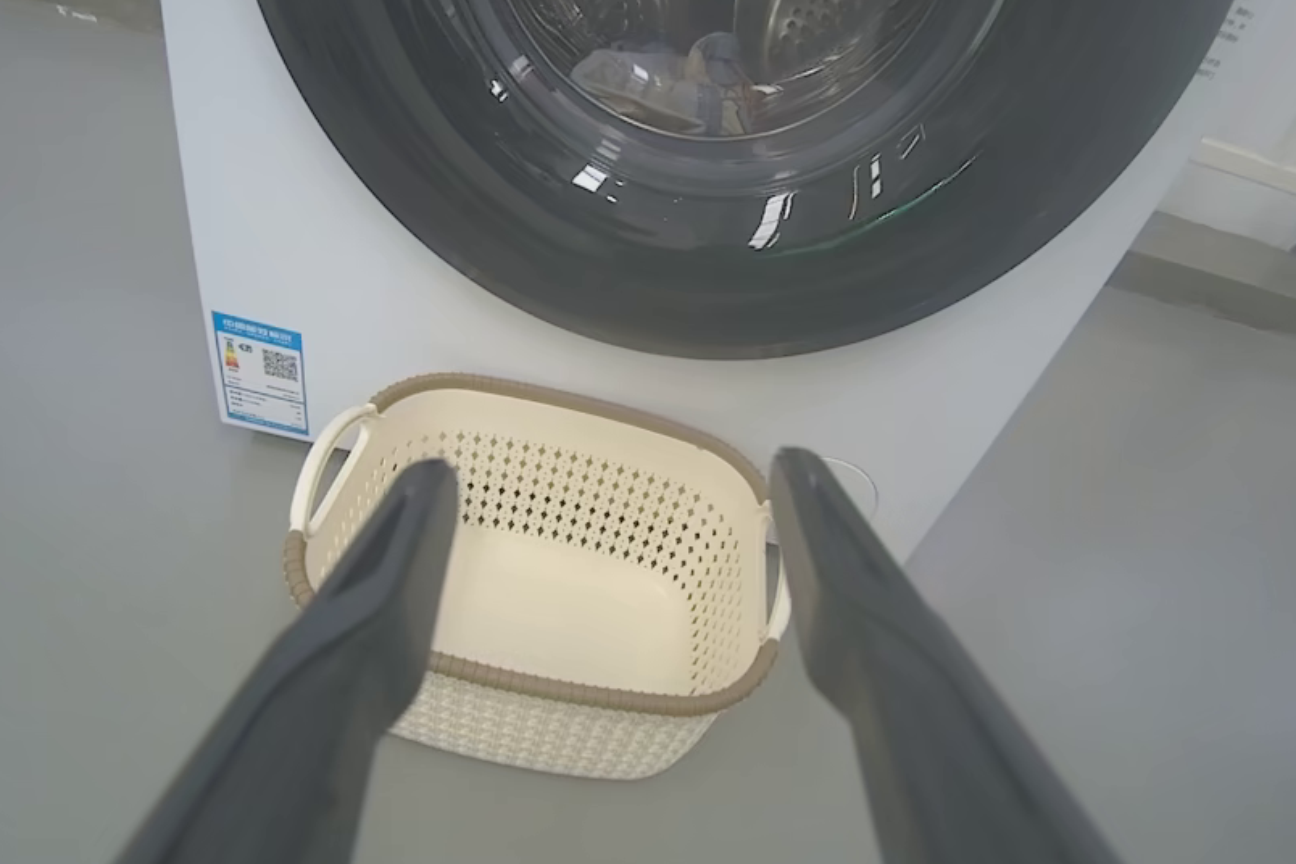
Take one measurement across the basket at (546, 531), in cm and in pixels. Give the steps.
True span ≈ 22.8 cm
Endpoints: (496, 760), (576, 397)
Span in pixels = sqrt((576 - 496)^2 + (760 - 397)^2) = 372 px
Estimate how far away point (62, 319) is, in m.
0.67
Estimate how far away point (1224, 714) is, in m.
0.62
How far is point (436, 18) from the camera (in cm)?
41.1
